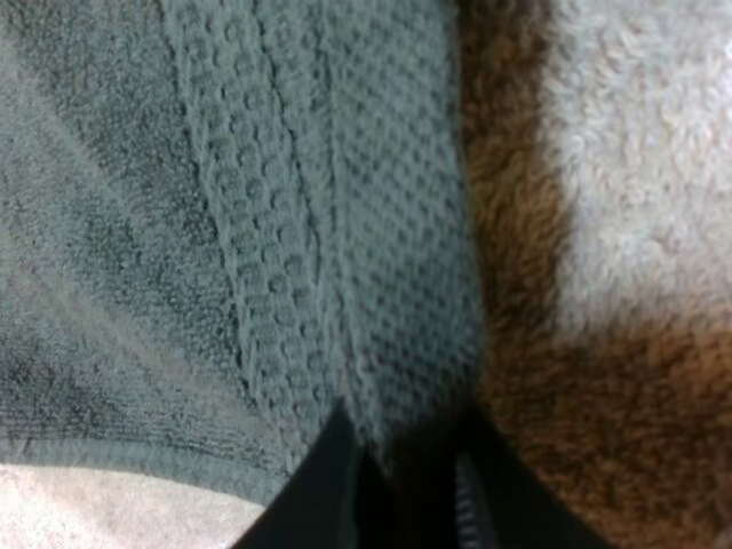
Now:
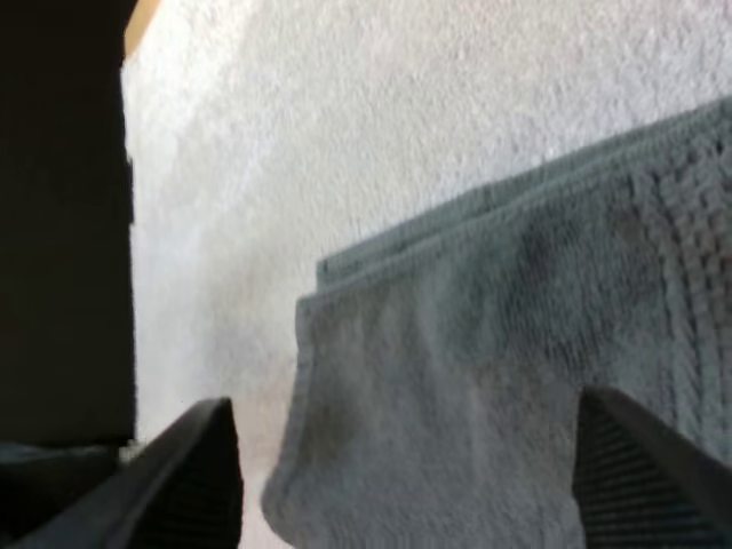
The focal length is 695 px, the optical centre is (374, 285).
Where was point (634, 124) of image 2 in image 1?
out of view
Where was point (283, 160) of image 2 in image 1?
out of view
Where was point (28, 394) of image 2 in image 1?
out of view
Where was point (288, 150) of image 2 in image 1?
out of view
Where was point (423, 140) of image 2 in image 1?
out of view
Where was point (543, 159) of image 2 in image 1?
out of view
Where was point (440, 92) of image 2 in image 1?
out of view
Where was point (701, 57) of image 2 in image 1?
out of view
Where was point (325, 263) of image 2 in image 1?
out of view
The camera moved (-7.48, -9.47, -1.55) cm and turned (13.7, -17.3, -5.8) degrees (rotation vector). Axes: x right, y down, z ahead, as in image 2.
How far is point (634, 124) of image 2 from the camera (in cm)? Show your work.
Same point in image 1: out of view, so can't triangulate
Estimated depth ≈ 22.5 cm
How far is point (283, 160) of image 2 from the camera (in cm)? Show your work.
Same point in image 1: out of view, so can't triangulate
Estimated depth ≈ 43.3 cm
